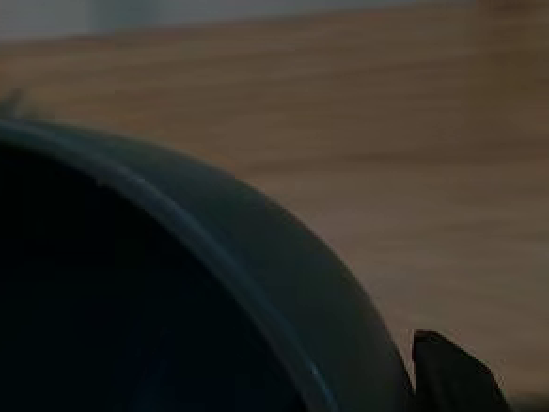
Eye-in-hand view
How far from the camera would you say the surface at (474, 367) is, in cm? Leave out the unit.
8.6
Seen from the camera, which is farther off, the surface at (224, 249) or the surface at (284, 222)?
surface at (284, 222)
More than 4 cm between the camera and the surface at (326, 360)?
Yes
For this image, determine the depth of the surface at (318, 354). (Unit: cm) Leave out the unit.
6.5
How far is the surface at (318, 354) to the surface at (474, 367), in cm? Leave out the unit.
2.9
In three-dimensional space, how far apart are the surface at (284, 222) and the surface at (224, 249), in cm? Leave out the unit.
2.1
